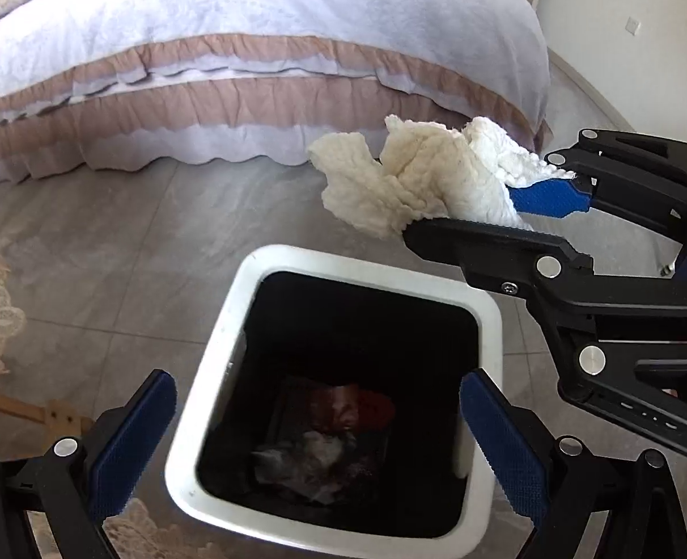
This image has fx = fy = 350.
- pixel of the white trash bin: 224,353
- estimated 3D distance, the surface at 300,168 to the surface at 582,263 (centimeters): 71.9
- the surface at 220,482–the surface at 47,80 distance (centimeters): 83.0
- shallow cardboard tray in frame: no
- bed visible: yes
